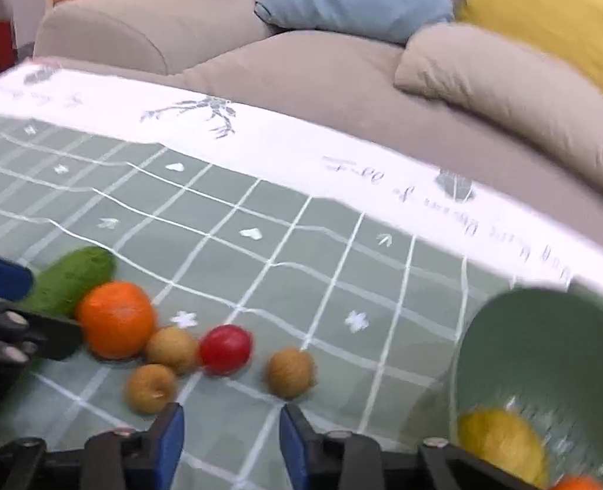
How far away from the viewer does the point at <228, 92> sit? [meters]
Approx. 0.554 meters
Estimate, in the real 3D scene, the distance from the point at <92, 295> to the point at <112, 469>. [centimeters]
Approx. 16.7 centimeters
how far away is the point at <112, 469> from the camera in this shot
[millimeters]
Approx. 70 millimeters
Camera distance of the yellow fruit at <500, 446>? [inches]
Approx. 6.3 inches
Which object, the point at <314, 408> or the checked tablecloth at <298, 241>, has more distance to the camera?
The checked tablecloth at <298, 241>
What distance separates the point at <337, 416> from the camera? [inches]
Approx. 8.8 inches
